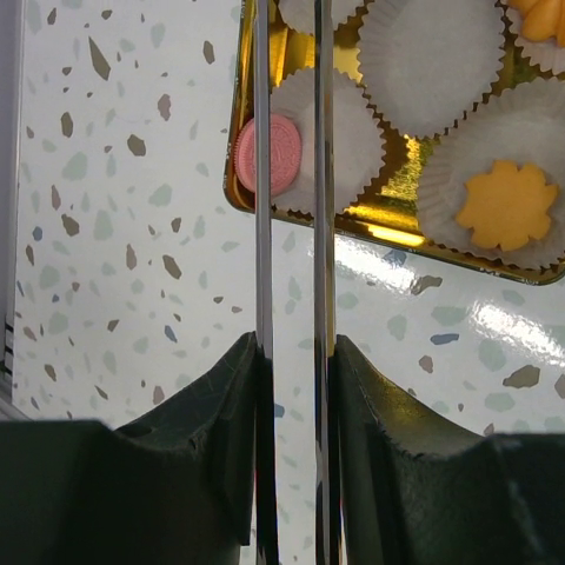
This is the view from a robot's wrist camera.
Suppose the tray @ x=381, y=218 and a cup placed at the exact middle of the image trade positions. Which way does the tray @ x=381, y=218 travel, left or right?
left
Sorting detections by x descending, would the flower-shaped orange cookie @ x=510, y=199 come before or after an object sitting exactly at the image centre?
before
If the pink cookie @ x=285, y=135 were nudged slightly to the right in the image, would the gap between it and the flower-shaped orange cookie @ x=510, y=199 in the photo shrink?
yes
